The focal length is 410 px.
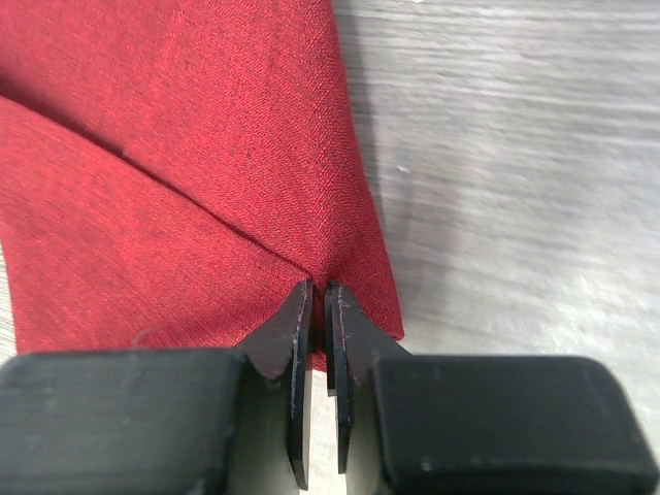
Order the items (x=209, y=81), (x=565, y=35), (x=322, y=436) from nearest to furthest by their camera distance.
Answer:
(x=565, y=35), (x=209, y=81), (x=322, y=436)

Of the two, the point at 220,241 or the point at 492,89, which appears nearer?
the point at 492,89

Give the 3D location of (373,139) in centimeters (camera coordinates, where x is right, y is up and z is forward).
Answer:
(1.7, 4.3, 16.3)

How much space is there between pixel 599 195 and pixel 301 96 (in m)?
0.111

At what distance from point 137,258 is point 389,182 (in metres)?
0.122

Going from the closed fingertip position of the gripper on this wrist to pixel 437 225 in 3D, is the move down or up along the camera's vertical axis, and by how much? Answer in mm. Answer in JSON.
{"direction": "up", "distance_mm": 26}

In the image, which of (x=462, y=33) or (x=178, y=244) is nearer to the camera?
(x=462, y=33)

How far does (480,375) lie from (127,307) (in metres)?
0.200

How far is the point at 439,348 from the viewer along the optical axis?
0.165 metres

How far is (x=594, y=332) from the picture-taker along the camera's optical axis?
5.71 inches

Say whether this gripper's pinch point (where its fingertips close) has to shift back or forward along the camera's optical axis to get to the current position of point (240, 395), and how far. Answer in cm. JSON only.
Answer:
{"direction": "back", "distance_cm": 10.9}

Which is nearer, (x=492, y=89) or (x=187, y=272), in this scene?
(x=492, y=89)

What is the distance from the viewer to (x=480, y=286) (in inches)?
6.17

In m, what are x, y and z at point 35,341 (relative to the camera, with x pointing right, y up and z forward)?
(-0.162, -0.052, 0.218)

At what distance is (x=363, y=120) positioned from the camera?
164 millimetres

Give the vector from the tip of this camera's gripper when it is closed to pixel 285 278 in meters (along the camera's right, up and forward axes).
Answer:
(-0.016, 0.005, 0.012)

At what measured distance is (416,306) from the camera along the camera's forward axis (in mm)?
166

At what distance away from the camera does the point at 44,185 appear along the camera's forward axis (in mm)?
207

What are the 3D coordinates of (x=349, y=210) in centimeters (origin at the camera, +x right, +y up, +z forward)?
(0.6, 1.3, 14.5)

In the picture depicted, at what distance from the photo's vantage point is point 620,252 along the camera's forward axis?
0.457ft

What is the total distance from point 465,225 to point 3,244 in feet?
0.789

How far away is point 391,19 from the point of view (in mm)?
155

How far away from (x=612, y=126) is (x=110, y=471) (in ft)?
0.538

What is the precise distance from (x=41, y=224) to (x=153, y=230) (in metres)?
0.076

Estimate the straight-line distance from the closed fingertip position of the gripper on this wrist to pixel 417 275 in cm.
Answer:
4.1

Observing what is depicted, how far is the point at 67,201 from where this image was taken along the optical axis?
0.203 m

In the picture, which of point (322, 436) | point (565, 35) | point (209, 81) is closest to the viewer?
point (565, 35)
